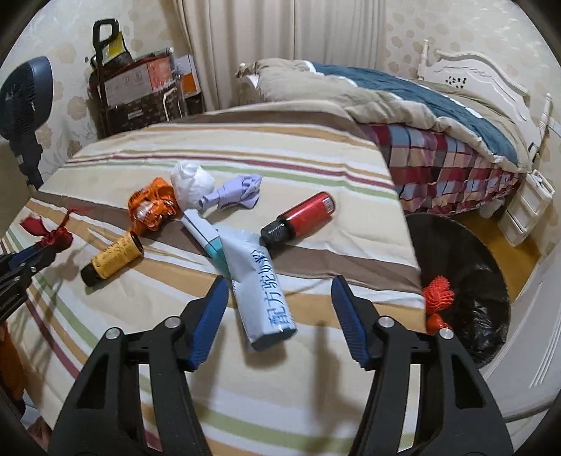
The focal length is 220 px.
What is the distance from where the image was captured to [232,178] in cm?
24.5

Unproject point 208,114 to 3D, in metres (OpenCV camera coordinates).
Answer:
(-0.148, -0.229, 0.380)

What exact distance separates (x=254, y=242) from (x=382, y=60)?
8.679ft

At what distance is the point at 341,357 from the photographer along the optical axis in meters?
0.11

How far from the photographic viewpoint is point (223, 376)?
4.20 inches

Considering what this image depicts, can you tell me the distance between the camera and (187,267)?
0.16 m

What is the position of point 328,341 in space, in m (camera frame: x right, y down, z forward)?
(0.031, 0.074, 0.122)

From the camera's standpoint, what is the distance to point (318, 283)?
152 millimetres

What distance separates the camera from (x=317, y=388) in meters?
0.10

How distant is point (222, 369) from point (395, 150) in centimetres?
55.6

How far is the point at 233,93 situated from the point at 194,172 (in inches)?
74.11

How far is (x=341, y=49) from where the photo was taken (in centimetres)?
152.6

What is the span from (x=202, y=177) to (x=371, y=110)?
406 millimetres

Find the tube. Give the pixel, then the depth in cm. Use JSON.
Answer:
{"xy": [261, 295], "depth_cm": 11.6}

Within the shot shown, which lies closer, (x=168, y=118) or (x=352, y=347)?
(x=352, y=347)

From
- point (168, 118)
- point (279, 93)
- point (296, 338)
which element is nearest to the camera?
point (296, 338)

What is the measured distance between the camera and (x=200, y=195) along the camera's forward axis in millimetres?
193

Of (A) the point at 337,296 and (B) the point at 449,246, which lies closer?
(A) the point at 337,296
